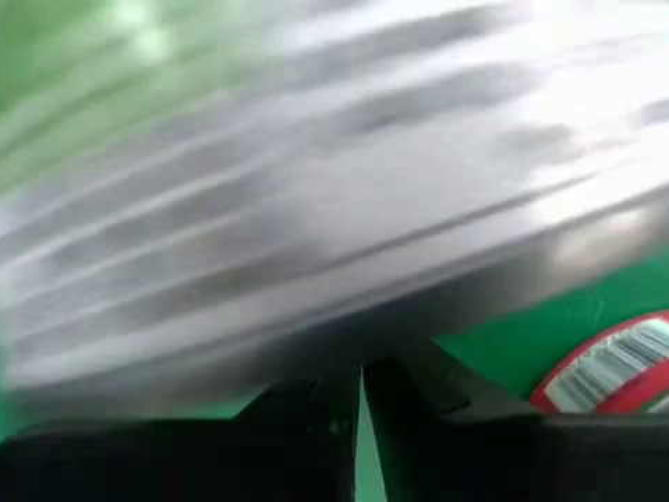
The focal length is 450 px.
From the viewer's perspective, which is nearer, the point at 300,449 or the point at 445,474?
the point at 300,449

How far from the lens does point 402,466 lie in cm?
7.4

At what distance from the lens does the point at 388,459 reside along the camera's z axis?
0.276 feet

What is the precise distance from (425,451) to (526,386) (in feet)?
0.16

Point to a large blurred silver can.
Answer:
(329, 195)

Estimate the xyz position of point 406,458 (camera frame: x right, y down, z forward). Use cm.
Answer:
(1.1, 3.3, 7.2)

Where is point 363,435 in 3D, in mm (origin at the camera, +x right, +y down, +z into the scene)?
(6, 42, 102)

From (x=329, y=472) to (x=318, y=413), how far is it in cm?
2.2

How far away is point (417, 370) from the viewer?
0.07 meters

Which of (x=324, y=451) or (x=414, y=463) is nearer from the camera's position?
(x=324, y=451)

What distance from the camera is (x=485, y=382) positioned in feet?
0.22

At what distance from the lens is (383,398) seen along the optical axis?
84 mm

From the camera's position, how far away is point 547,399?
9.7cm

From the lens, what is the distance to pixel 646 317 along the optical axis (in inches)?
3.82

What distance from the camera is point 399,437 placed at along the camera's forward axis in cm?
7.5

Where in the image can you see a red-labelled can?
(657,366)

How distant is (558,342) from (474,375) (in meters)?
0.04

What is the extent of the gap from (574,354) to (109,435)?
3.75 inches
